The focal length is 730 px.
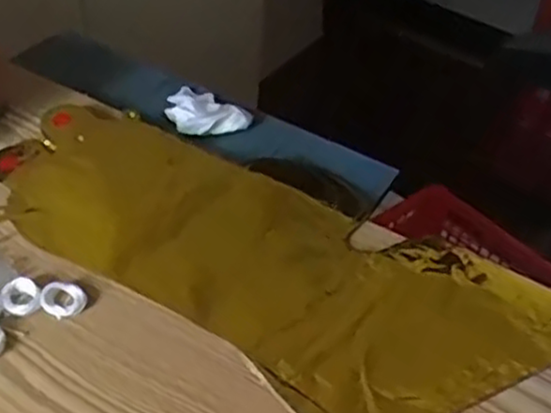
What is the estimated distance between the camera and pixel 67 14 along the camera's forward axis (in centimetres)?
106.0

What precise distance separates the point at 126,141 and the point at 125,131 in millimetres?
15

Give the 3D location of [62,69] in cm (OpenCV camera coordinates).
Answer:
(-28.7, -18.4, 99.3)

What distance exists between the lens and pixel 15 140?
2.074 feet

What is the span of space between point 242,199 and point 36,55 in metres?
0.539

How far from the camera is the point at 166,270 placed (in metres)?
0.534

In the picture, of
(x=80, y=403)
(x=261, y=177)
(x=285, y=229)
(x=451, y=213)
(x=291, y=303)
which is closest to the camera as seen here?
(x=80, y=403)

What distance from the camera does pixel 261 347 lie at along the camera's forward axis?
1.598ft

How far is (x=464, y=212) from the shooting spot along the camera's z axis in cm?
101.1

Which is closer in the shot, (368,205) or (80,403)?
(80,403)

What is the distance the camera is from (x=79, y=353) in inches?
18.81

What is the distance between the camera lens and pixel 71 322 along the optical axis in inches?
19.50

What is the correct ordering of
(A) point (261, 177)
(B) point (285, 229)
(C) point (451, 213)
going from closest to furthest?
(B) point (285, 229) → (A) point (261, 177) → (C) point (451, 213)

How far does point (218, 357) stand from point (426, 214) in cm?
60.0

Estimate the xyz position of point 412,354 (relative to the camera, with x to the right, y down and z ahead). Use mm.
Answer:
(92, 99, 483)

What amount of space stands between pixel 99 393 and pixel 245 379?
0.090 m

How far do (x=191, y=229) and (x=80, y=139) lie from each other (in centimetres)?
14.0

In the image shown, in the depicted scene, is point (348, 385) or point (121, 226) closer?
point (348, 385)

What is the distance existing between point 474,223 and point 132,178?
1.901 ft

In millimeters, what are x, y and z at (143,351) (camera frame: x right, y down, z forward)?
(-86, 95, 481)

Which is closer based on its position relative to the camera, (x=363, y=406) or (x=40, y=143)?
(x=363, y=406)

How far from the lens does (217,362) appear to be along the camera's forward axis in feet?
1.560

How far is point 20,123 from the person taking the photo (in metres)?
0.646
